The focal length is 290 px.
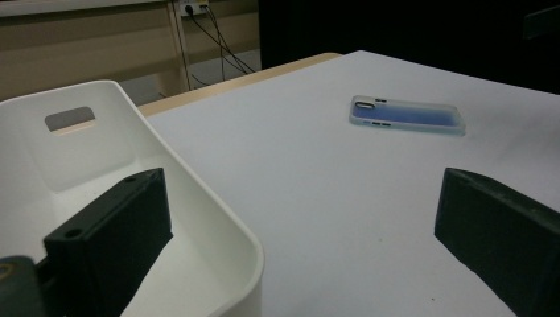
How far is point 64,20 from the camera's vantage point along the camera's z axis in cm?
93.9

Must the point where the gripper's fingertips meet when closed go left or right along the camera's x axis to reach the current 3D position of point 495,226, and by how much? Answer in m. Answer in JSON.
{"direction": "right", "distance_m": 0.042}

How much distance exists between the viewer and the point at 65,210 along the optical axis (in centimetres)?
31.0

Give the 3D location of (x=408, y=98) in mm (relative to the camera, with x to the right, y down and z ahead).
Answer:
(181, -85, 402)

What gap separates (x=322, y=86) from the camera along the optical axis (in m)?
0.504

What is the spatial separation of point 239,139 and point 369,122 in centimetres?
18.1

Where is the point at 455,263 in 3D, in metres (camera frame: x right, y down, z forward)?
(0.123, 0.073, 0.199)

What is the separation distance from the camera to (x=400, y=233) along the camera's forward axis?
22.9 cm

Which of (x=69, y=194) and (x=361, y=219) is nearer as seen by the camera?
(x=361, y=219)

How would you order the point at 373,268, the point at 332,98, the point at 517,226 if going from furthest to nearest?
1. the point at 332,98
2. the point at 373,268
3. the point at 517,226

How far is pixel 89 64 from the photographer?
1026 millimetres

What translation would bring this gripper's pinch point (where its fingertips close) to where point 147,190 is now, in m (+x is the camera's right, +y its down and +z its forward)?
(-0.046, 0.001, -0.034)

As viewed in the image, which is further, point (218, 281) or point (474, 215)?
point (218, 281)

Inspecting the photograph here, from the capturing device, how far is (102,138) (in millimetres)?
340

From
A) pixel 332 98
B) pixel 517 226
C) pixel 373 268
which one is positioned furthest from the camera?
pixel 332 98

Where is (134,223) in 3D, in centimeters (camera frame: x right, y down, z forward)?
(-3.7, 1.7, 7.3)

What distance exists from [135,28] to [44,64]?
1.069 ft

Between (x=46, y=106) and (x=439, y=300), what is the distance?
0.400 metres

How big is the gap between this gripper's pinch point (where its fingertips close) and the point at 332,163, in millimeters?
215

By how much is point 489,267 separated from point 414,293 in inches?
5.53

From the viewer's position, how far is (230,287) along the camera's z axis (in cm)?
22.1

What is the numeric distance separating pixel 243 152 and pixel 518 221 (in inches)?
13.36

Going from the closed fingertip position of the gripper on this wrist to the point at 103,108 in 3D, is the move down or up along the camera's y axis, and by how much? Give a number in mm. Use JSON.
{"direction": "up", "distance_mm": 65}

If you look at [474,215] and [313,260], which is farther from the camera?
[313,260]

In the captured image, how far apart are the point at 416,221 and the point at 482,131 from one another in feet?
0.497

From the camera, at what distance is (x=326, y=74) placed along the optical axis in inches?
21.32

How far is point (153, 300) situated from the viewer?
0.228 meters
